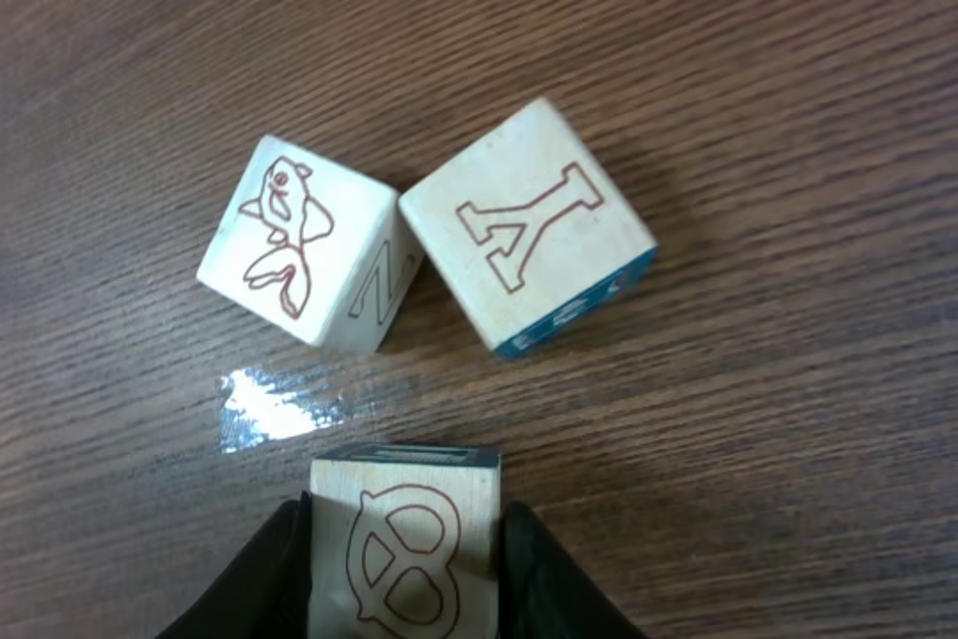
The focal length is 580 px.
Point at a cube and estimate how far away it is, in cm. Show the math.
Location: (531, 231)
Edge pixels: (450, 286), (607, 176)
Size in pixels = √((607 − 450)² + (286 − 176)²) = 192 px
Real size ≈ 2.9 cm
Depth = focal length × real size / size in pixels = 580 × 2.9 / 192 = 8.8 cm
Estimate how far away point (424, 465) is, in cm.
8.4
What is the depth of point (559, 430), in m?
0.11
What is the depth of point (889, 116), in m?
0.10
